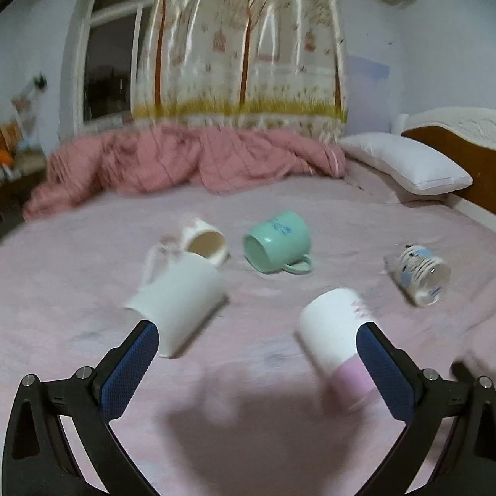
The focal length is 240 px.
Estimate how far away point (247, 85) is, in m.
1.014
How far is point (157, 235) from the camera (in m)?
0.512
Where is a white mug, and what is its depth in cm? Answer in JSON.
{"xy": [181, 301], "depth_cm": 23.5}
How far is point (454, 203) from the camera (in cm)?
80.1
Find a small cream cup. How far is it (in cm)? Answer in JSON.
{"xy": [205, 244], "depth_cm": 40.4}
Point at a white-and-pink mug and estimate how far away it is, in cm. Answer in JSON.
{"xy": [337, 336], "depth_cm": 18.6}
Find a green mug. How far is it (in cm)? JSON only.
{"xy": [278, 242], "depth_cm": 36.7}
